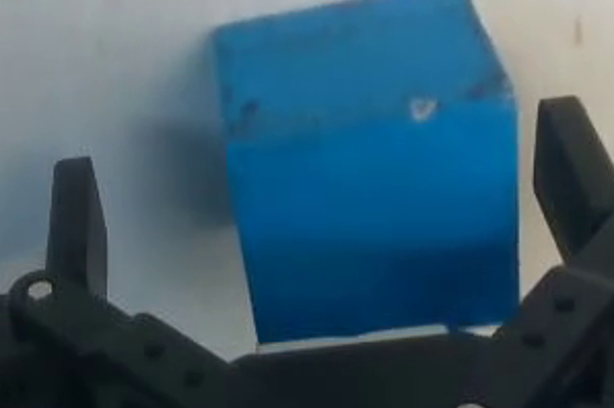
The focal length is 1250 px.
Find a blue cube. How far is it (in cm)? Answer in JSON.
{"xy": [369, 157], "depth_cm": 21.6}
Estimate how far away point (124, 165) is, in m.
0.274
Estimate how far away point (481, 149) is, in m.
0.214
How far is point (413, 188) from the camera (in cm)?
21.9
